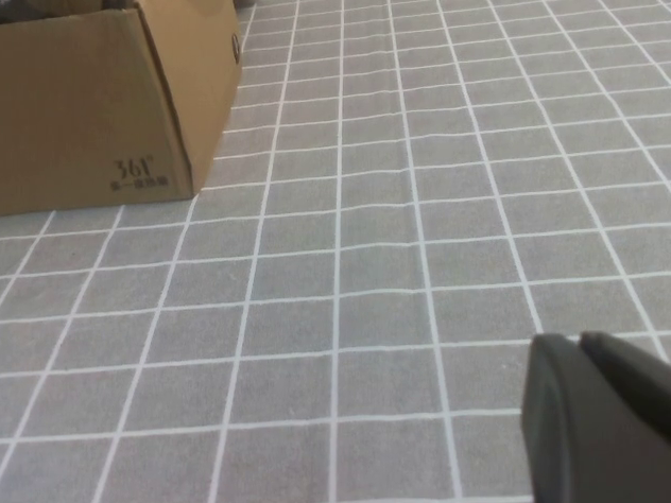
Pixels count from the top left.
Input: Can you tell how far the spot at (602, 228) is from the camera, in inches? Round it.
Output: 14 inches.
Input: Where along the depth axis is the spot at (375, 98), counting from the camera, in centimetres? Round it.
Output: 51 centimetres.
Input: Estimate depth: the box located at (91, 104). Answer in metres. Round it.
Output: 0.38 metres.
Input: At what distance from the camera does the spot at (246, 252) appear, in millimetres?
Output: 373 millimetres.
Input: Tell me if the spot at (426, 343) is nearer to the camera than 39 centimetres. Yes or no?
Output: Yes.
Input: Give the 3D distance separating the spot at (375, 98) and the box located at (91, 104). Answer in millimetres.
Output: 220 millimetres.
